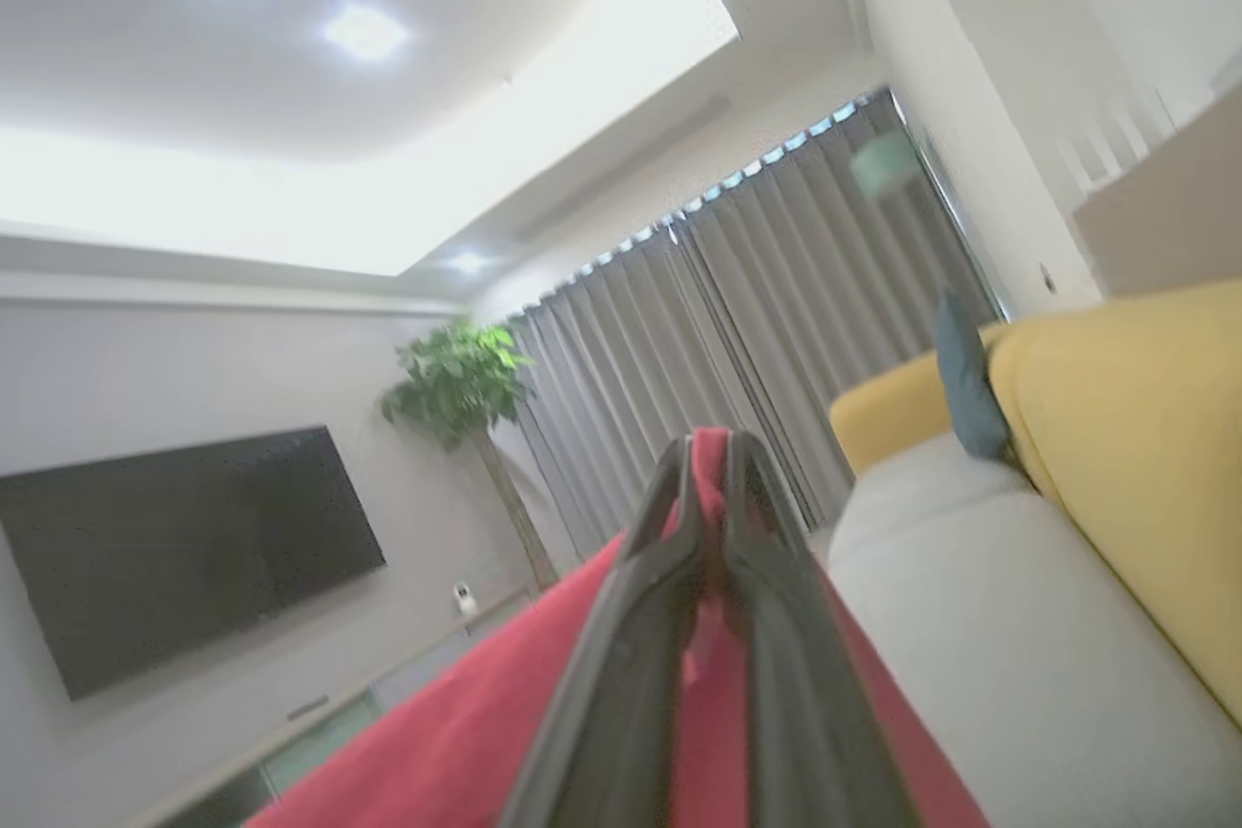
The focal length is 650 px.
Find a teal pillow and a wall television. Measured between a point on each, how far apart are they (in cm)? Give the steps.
Teal pillow: at (964, 384), depth ≈ 180.3 cm
Wall television: at (177, 550), depth ≈ 225.6 cm
Offset across the image ≈ 264.0 cm
Depth offset = 225.6 - 180.3 = 45.3 cm
Total distance = sqrt(offset across the image^2 + depth offset^2) = sqrt(264.0^2 + 45.3^2) = 267.9 cm
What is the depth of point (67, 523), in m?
2.005
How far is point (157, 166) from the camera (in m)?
2.354
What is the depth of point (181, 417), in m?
2.566
